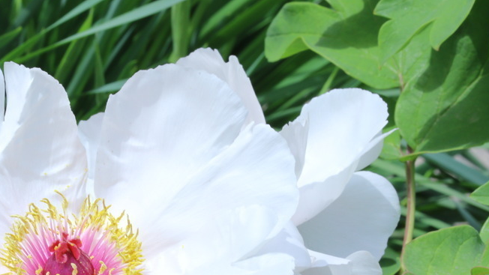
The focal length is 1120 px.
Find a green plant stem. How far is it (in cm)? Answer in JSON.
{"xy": [409, 204], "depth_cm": 45.8}
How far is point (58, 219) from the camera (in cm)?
42.2
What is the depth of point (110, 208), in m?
0.41
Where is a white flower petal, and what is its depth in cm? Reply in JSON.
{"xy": [187, 156], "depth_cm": 39.2}
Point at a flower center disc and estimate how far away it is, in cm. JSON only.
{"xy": [70, 265], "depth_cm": 41.2}
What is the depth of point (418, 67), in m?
0.47
